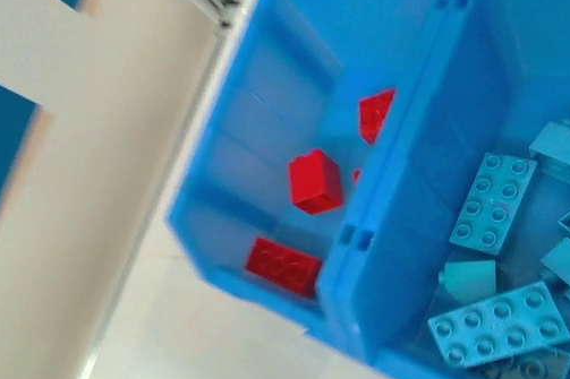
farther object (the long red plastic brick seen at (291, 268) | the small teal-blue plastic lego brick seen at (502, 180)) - the long red plastic brick
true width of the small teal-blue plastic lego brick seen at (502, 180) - 0.030 meters
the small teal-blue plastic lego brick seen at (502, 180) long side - 0.063 meters
